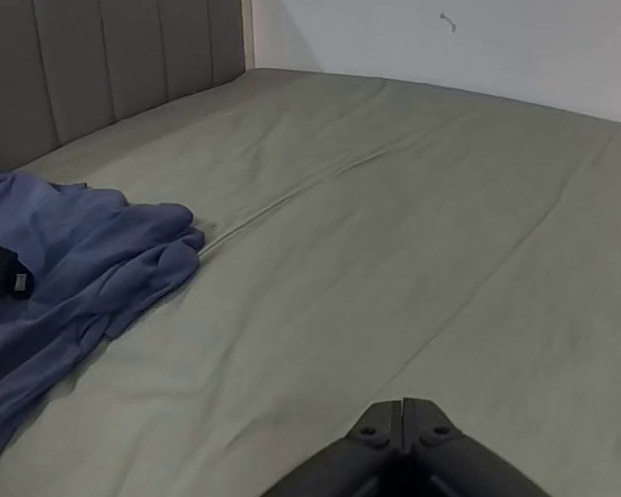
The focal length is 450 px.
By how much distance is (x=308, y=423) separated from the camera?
303 millimetres

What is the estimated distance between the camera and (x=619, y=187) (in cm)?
55.8

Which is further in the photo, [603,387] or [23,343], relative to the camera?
[23,343]

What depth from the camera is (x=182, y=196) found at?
59.2cm

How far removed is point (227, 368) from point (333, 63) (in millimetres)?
1008

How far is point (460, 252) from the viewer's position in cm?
45.3

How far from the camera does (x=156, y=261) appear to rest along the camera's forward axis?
1.431ft

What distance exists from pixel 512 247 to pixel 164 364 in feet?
1.200

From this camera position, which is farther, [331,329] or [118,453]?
[331,329]

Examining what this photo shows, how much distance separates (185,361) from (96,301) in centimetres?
10.3

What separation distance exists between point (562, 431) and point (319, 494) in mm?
274

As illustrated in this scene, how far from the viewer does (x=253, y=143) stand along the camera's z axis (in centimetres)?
73.6

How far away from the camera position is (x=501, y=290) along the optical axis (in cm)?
39.8

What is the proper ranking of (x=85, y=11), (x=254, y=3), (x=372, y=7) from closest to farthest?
(x=85, y=11) → (x=372, y=7) → (x=254, y=3)

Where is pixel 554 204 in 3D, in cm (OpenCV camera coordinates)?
(31.5, -5.5, 52.3)

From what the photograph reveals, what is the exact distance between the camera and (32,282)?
39.3cm

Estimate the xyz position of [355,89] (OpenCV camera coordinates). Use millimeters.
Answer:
(97, -365, 991)

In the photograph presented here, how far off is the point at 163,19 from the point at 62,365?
865 millimetres

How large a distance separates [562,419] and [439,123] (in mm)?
623

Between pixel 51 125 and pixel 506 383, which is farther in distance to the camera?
pixel 51 125

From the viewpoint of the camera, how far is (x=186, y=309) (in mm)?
409

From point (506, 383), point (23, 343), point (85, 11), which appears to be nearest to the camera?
point (506, 383)

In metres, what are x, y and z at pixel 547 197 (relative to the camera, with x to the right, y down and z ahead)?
(0.315, -0.067, 0.539)
